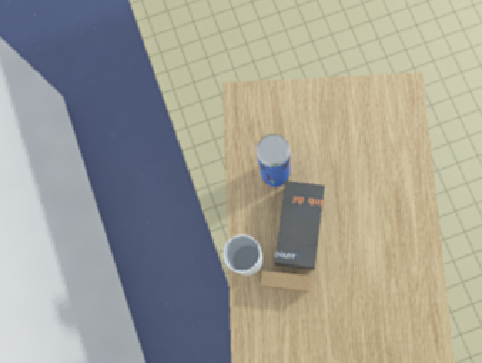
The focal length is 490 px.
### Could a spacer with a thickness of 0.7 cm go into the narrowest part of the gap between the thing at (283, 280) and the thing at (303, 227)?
yes

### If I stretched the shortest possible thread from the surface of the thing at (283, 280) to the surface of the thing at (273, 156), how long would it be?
15.2 cm

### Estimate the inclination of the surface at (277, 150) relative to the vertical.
89°

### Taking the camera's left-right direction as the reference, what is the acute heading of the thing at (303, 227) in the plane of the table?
81°

